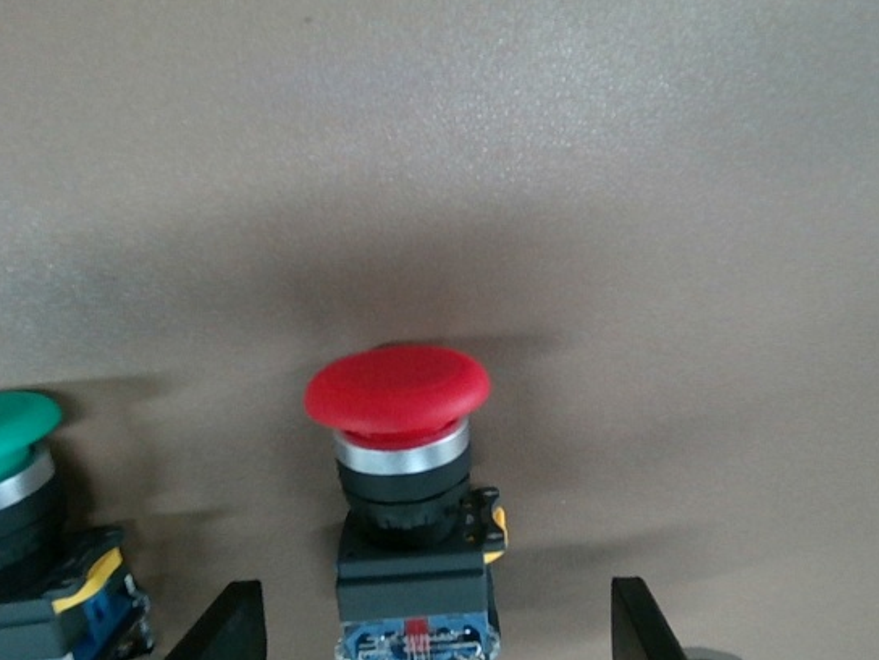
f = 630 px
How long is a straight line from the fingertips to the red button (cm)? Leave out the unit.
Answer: 6.4
